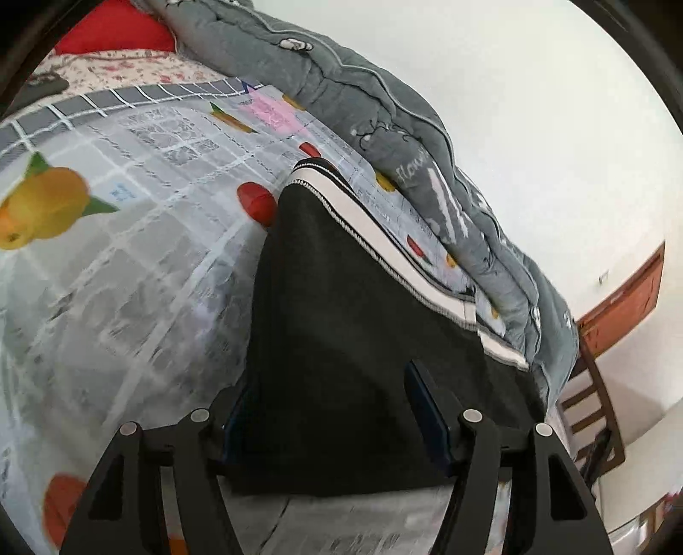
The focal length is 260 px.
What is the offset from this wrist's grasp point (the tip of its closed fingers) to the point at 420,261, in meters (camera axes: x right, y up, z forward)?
(0.141, 0.094, 0.299)

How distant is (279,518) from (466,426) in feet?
0.268

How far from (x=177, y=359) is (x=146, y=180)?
0.356ft

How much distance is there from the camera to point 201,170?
154 mm

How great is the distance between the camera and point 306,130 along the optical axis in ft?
1.253

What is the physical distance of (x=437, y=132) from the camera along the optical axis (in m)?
0.465

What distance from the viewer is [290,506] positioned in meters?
0.083

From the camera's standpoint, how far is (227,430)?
0.065 meters

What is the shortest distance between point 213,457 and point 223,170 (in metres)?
0.191

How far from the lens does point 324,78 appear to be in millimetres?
401

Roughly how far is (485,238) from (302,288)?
1.940 feet

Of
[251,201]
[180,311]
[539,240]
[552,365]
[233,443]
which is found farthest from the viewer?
[539,240]

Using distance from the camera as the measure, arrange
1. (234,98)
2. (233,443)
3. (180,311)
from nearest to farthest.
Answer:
(233,443), (180,311), (234,98)

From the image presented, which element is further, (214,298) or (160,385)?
(214,298)

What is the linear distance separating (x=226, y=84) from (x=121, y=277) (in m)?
0.397

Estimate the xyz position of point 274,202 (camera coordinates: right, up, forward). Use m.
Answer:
(-0.051, 0.076, 0.200)

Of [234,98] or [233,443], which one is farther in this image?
[234,98]

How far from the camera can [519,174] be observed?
0.704 m

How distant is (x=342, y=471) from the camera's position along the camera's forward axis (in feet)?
0.292

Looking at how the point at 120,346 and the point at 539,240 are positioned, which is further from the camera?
the point at 539,240

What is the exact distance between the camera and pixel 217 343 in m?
0.103

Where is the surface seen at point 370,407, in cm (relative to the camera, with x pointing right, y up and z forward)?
(1.5, -5.0, 11.0)

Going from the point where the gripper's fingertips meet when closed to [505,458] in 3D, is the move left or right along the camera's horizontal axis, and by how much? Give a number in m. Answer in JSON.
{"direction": "right", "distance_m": 0.053}

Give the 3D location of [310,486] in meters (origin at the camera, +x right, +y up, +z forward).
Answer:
(-0.010, -0.073, 0.082)

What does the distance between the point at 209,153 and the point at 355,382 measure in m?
0.198

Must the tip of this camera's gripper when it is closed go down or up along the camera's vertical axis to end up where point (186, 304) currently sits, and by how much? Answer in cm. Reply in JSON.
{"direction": "up", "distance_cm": 3.1}

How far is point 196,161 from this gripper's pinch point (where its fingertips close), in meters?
0.171
